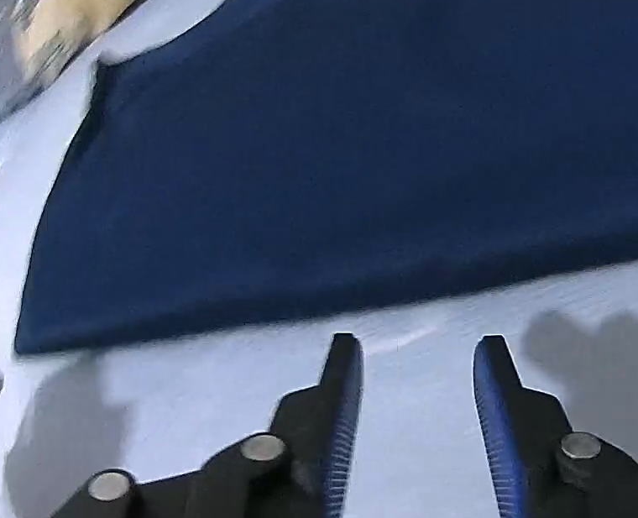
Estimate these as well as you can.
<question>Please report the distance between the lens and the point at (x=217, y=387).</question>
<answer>The depth of the point at (x=217, y=387) is 25.6cm.</answer>
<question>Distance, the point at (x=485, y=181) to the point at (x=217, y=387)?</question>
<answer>Taking depth into account, the point at (x=485, y=181) and the point at (x=217, y=387) are 16.3cm apart.</answer>
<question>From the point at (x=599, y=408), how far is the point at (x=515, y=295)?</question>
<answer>The actual distance between the point at (x=599, y=408) and the point at (x=515, y=295) is close to 5.6cm.</answer>
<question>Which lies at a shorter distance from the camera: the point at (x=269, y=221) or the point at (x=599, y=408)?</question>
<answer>Of the two, the point at (x=269, y=221) and the point at (x=599, y=408), the one nearest the camera is the point at (x=599, y=408).</answer>
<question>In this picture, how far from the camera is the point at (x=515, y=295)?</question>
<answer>Measured from the camera, the point at (x=515, y=295) is 19.0cm away.</answer>
